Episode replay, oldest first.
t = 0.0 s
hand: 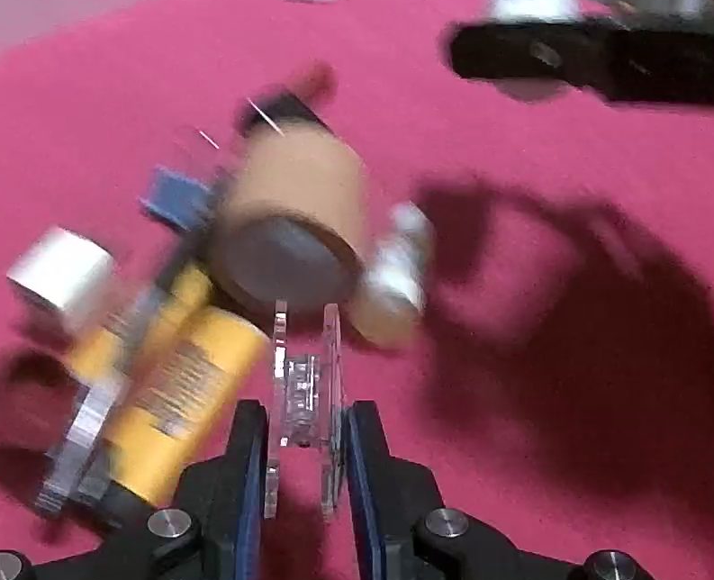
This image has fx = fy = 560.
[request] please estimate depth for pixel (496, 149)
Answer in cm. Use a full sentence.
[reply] In camera coordinates, pixel (496, 149) has a depth of 28.4 cm.
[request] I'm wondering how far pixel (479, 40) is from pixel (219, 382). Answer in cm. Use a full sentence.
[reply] In the real scene, pixel (219, 382) and pixel (479, 40) are separated by 13.3 cm, point to point.
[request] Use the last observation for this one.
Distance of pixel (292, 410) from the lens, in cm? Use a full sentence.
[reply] From where the picture was taken, pixel (292, 410) is about 10.7 cm away.
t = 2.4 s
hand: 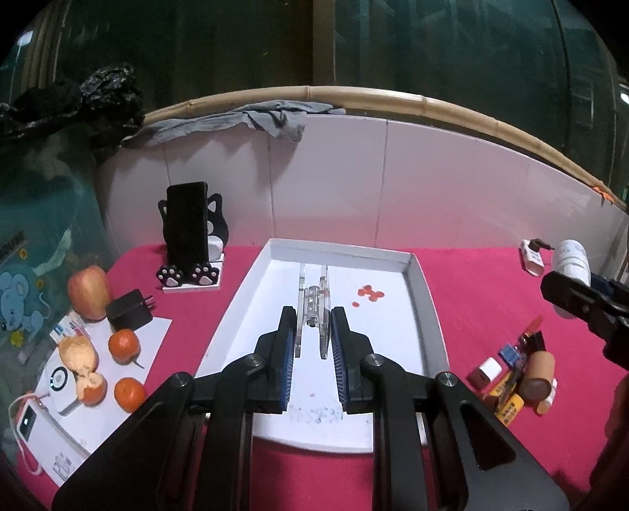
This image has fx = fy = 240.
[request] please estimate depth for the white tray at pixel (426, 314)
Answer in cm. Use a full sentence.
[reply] The white tray at pixel (426, 314) lies at roughly 30.0 cm from the camera.
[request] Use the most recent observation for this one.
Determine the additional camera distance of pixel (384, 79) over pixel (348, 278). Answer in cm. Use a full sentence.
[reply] Taking pixel (348, 278) as the reference, pixel (384, 79) is farther away by 6.2 cm.
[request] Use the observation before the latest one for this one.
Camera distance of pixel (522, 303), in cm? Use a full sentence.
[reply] Along the camera's viewing axis, pixel (522, 303) is 21.1 cm out.
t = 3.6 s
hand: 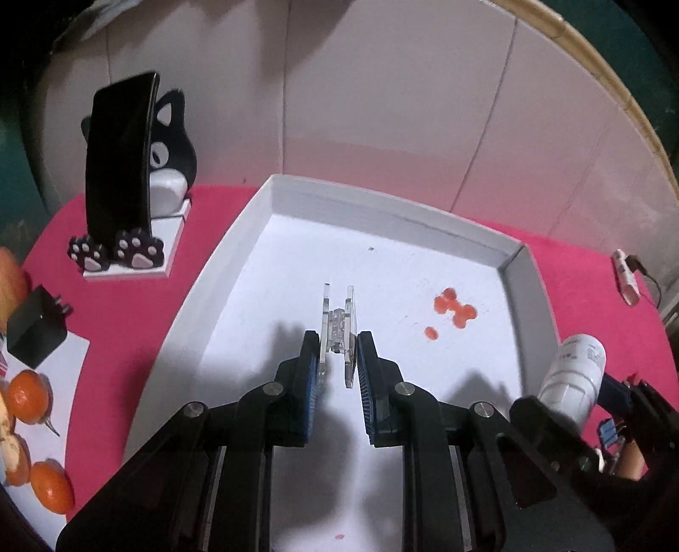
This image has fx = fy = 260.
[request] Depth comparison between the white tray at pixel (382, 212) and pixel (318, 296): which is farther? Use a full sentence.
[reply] Between the white tray at pixel (382, 212) and pixel (318, 296), the one lying at greater depth is the white tray at pixel (382, 212).
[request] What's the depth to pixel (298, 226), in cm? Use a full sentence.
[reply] The distance from the camera to pixel (298, 226) is 23.4 cm.
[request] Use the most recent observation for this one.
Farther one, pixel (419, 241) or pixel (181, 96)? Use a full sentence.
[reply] As for pixel (419, 241) and pixel (181, 96), the farther away is pixel (419, 241).
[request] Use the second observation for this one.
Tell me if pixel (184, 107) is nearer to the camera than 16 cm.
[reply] No
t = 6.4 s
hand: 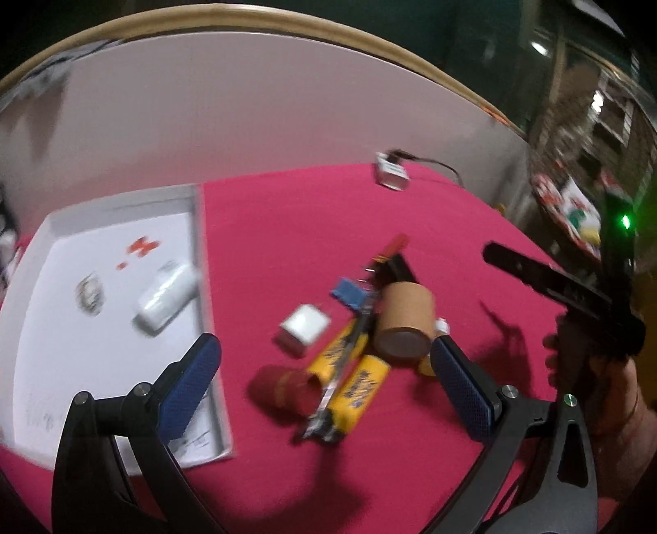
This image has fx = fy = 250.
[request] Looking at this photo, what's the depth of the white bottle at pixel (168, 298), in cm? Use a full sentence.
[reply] The photo places the white bottle at pixel (168, 298) at a depth of 17.5 cm.
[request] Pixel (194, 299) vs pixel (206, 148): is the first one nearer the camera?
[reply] Yes
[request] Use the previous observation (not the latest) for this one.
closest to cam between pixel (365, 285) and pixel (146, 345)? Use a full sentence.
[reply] Comparing how far pixel (365, 285) and pixel (146, 345) are from the camera, the nearer is pixel (146, 345).
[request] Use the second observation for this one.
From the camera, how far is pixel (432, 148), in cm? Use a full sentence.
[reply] Pixel (432, 148) lies at roughly 37.4 cm from the camera.
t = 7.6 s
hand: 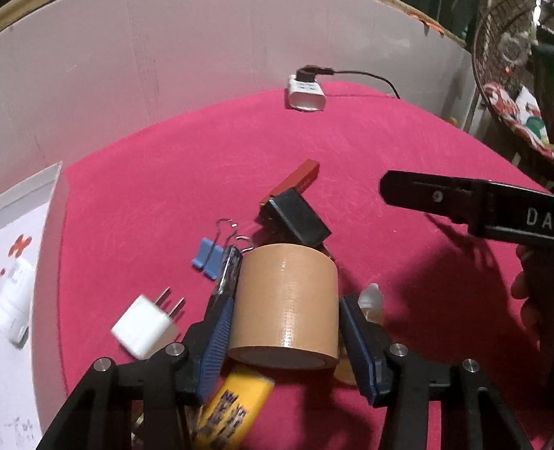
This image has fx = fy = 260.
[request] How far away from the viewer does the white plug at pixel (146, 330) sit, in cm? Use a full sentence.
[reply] From the lens, the white plug at pixel (146, 330) is about 11.0 cm away.
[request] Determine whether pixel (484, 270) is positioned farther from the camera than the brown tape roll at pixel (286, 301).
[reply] Yes
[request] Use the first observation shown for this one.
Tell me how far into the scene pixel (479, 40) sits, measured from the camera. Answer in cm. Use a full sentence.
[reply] The distance from the camera to pixel (479, 40) is 15.8 cm.
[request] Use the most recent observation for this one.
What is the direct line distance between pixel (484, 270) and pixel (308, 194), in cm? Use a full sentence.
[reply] From pixel (484, 270) to pixel (308, 194) it is 17.7 cm.
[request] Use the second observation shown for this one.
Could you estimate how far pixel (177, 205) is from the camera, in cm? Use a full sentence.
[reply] The distance between the lens and pixel (177, 205) is 35.2 cm.
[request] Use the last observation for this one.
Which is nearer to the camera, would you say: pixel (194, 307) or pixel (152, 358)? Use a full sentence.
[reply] Of pixel (194, 307) and pixel (152, 358), the shallower in depth is pixel (152, 358).
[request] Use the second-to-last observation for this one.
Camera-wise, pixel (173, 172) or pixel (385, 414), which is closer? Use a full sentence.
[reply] Comparing pixel (173, 172) with pixel (385, 414), the nearer to the camera is pixel (385, 414).
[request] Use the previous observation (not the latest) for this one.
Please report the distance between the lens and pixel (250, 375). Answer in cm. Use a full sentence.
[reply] Measured from the camera, pixel (250, 375) is 17.7 cm away.
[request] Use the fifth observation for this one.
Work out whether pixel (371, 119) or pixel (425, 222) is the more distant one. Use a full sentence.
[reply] Comparing pixel (371, 119) with pixel (425, 222), the object at greater depth is pixel (371, 119).
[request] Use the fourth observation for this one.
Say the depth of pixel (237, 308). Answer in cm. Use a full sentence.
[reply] From where the picture was taken, pixel (237, 308) is about 21.8 cm away.
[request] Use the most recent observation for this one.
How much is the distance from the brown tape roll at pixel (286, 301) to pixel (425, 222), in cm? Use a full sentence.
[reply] The vector from the brown tape roll at pixel (286, 301) to pixel (425, 222) has a length of 17.4 cm.
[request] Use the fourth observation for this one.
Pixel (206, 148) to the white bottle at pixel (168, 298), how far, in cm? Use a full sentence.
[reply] From pixel (206, 148) to the white bottle at pixel (168, 298) it is 27.1 cm.
